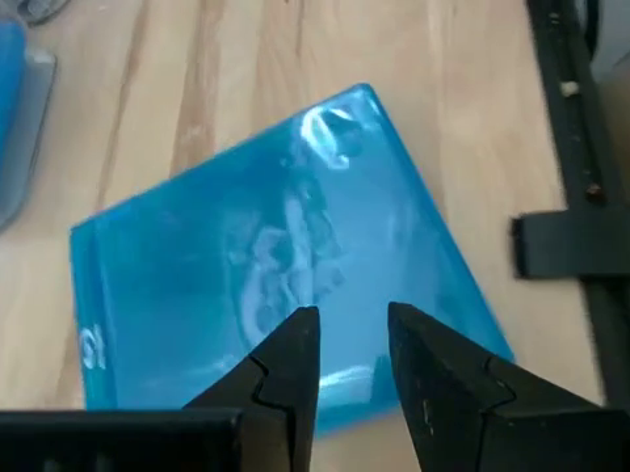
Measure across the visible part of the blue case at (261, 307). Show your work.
True span ≈ 16.1 cm
Edges: (86, 395), (440, 218)
Apparent span = √((440 − 86)² + (395 − 218)²) = 396 px
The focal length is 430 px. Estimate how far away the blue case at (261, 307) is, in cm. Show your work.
Depth = focal length × true span / apparent span = 430 × 16.1 / 396 = 17.5 cm
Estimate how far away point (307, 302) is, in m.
0.168
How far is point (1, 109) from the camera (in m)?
0.272
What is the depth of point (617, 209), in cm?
15.5
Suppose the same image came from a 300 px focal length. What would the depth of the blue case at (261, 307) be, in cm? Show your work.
Depth = focal length × true span / apparent span = 300 × 16.1 / 396 = 12.2 cm
